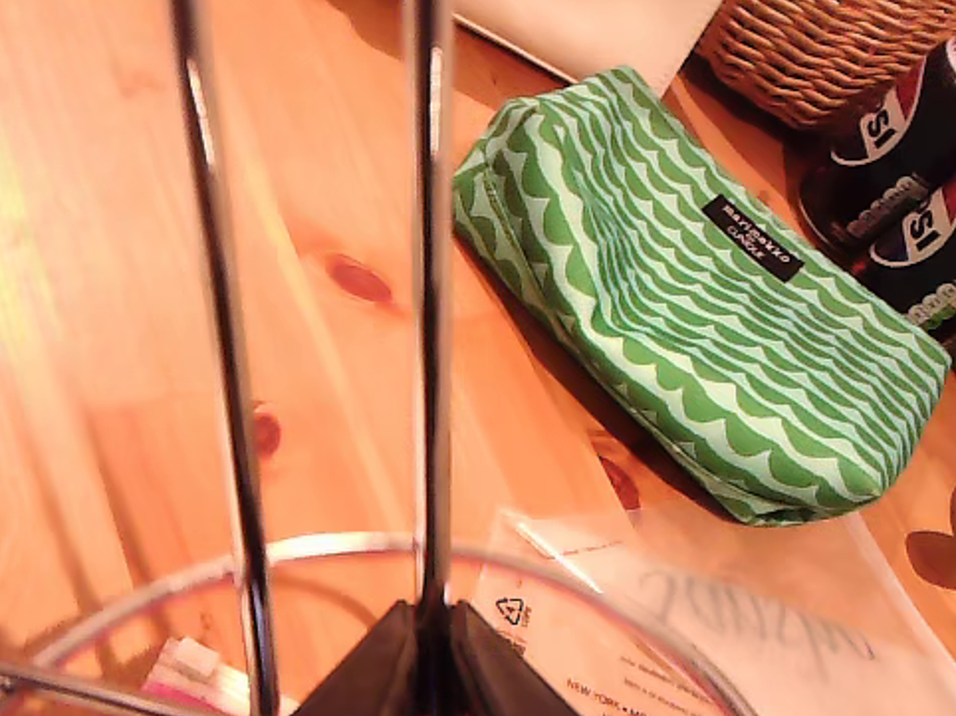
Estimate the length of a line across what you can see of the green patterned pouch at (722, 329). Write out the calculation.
True span: about 21.0 cm
Edge pixels: (492, 122), (892, 481)
Span in pixels = sqrt((892 - 492)^2 + (481 - 122)^2) = 537 px
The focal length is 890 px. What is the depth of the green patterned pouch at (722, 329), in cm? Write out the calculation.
Depth = focal length * true span / span in pixels = 890 * 21.0 / 537 = 34.8 cm
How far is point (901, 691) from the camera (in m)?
0.356
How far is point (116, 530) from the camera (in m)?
0.274
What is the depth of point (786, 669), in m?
0.340
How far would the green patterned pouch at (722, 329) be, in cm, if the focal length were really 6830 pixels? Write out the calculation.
Depth = focal length * true span / span in pixels = 6830 * 21.0 / 537 = 267.1 cm
